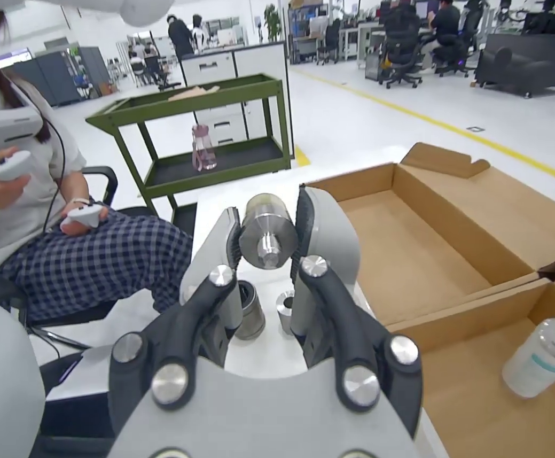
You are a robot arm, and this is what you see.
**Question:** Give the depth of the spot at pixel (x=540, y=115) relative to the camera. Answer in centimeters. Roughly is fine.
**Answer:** The camera is 223 centimeters from the spot at pixel (x=540, y=115).

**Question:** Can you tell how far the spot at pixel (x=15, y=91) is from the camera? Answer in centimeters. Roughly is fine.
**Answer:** Close to 47 centimeters.

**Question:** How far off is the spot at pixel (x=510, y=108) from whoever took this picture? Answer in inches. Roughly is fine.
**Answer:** 96 inches or so.

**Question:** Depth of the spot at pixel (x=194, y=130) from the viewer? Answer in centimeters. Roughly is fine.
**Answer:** Roughly 116 centimeters.

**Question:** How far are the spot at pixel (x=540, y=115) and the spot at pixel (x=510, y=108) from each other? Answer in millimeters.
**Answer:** About 300 millimeters apart.

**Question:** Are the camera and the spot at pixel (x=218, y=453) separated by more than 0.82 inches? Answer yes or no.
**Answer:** Yes.

